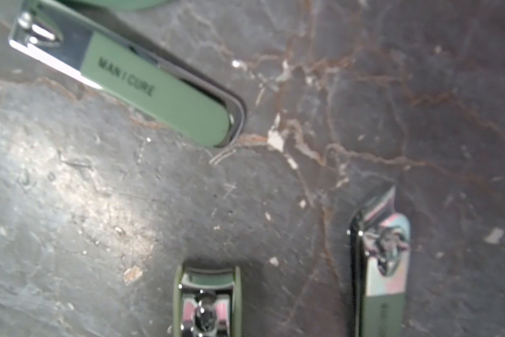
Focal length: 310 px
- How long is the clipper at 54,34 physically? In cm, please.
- 6.0 cm.
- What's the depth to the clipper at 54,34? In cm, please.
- 7.4 cm.
